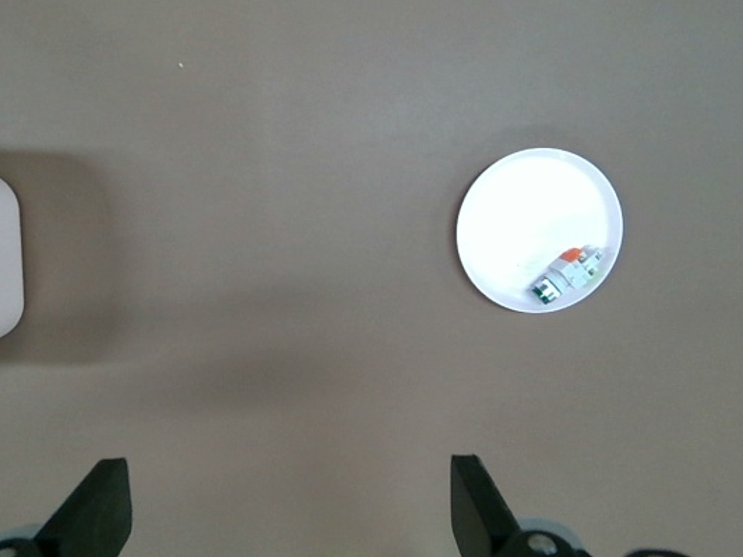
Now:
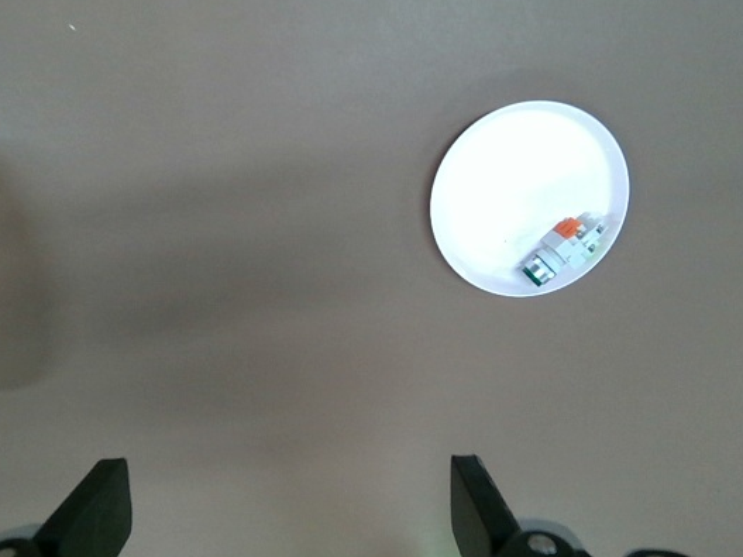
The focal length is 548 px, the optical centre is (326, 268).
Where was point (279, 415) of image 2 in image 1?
[310, 410]
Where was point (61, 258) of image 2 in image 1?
[139, 251]
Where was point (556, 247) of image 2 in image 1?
[561, 269]
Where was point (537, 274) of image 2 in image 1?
[546, 292]
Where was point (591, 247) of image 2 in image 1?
[591, 271]
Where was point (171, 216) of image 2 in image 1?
[238, 222]
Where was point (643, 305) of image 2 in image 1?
[637, 331]
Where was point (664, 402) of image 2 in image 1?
[658, 425]
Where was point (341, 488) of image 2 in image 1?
[360, 489]
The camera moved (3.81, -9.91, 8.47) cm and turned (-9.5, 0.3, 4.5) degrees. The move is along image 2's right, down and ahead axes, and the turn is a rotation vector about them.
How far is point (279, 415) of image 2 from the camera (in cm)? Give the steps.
Same point in image 1: (310, 410)
Lens distortion: small
Without the rotation = (310, 410) rotated by (9.5, -0.3, -4.5) degrees = (315, 317)
Shift in y = 317 - 415 = -98 px
Pixels from centre = 317 - 268 = 49 px
Depth = (focal length * move down - pixels from centre * move ahead) / shift = (548 * (-9.91) - 49 * 8.47) / (-98) = (-5430.68 - 415.03) / (-98) = -5845.71 / (-98) = 59.7 cm
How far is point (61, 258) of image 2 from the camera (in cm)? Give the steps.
Same point in image 1: (139, 251)
Lens distortion: small
Without the rotation = (139, 251) rotated by (9.5, -0.3, -4.5) degrees = (128, 174)
Shift in y = 174 - 258 = -84 px
Pixels from centre = 174 - 268 = -94 px
Depth = (focal length * move down - pixels from centre * move ahead) / shift = (548 * (-9.91) - (-94) * 8.47) / (-84) = (-5430.68 - (-796.18)) / (-84) = -4634.5 / (-84) = 55.2 cm
